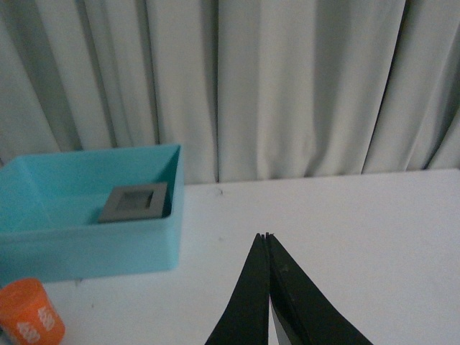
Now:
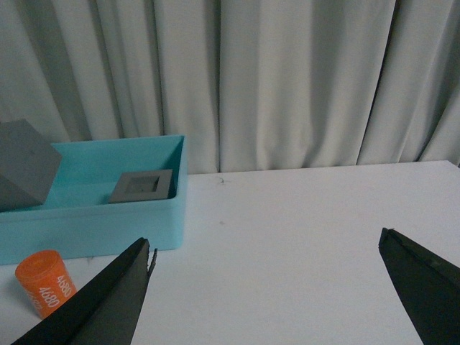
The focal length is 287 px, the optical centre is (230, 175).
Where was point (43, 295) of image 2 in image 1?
[21, 330]
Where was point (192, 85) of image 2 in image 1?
[188, 92]
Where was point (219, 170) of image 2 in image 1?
[218, 180]
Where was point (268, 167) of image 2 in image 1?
[269, 177]
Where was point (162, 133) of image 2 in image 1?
[156, 139]
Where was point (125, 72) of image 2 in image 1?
[116, 78]
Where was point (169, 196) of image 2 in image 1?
[163, 214]
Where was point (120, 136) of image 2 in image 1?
[112, 145]
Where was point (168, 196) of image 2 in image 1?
[162, 214]
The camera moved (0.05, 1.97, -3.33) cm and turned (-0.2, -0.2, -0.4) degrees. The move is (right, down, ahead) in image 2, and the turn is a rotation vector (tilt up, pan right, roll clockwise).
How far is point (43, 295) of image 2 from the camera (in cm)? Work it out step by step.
Match in image 1: (21, 330)
Lens distortion: small
Corrected for the turn = (21, 330) rotated by (0.2, 0.2, 0.4) degrees = (22, 327)
Parallax in y = 327 - 295 = 32 px
Pixels from centre = 327 - 175 = 152 px
Depth = (focal length · move down - pixels from centre · move ahead) / parallax = (287 · 1.97 - 152 · (-3.33)) / 32 = (565.39 - (-506.16)) / 32 = 1071.55 / 32 = 33.5 cm
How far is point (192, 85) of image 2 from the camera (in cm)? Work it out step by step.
Match in image 1: (188, 92)
Lens distortion: small
Corrected for the turn = (188, 92) rotated by (0.2, 0.2, 0.4) degrees = (190, 91)
Parallax in y = 91 - 85 = 6 px, too small to triangulate
Estimated depth ≈ 54.9 cm
